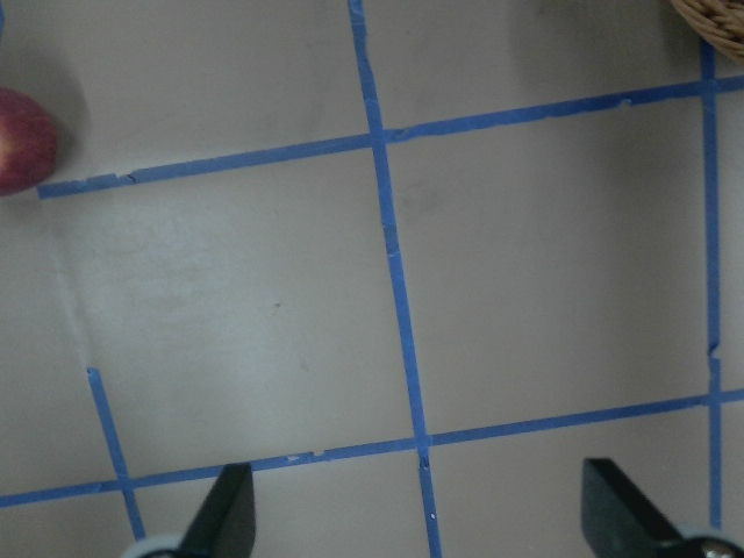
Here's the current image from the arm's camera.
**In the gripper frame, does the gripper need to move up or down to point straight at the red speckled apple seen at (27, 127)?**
up

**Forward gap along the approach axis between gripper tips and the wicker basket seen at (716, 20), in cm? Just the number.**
16.7

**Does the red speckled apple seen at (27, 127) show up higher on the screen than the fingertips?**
Yes.

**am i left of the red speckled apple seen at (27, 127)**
No.

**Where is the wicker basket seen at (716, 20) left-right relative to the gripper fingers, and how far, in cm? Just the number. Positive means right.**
18.2

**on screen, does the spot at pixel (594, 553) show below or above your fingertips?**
Below.

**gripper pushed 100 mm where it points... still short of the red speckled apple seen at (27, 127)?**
Yes.

